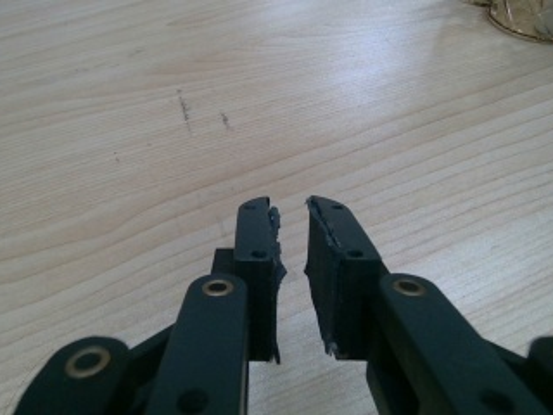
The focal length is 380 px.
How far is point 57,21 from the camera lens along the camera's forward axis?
28.7 cm

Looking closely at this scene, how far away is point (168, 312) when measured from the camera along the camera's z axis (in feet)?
0.492

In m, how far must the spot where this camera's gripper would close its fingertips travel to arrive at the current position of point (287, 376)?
0.057

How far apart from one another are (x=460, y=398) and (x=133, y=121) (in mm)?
212

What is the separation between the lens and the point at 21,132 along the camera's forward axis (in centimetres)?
21.5

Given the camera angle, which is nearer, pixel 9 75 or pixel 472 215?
pixel 472 215

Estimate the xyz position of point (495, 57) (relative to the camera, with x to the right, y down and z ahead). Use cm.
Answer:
(13.2, -9.0, 23.5)

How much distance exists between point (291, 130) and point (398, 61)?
8.8 centimetres

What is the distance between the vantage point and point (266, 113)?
214 mm

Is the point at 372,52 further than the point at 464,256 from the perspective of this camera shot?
Yes

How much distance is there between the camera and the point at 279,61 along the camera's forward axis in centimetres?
24.2

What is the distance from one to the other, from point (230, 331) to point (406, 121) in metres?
0.177

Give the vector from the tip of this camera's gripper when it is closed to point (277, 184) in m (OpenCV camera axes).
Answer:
(-0.002, -0.019, 0.071)

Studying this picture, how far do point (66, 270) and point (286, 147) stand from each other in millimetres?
122

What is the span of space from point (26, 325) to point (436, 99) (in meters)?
0.232

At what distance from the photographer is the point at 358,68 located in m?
0.234

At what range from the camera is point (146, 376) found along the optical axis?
64 millimetres

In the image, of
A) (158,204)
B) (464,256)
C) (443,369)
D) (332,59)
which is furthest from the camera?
(332,59)

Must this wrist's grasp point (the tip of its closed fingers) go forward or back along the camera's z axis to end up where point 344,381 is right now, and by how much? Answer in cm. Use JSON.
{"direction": "forward", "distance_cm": 2.0}

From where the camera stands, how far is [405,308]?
2.70 inches

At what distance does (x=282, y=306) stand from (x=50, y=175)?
0.473ft

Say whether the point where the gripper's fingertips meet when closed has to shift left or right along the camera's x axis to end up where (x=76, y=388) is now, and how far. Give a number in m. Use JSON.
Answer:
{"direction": "left", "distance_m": 0.030}

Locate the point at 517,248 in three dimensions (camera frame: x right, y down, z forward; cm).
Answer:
(9.9, 1.7, 16.2)

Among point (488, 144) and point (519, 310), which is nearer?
point (519, 310)

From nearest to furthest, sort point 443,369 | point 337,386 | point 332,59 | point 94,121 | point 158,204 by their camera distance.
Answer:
point 443,369
point 337,386
point 158,204
point 94,121
point 332,59

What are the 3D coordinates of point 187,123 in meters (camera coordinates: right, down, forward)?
(-0.052, -0.048, 0.213)

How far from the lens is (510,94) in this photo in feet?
0.708
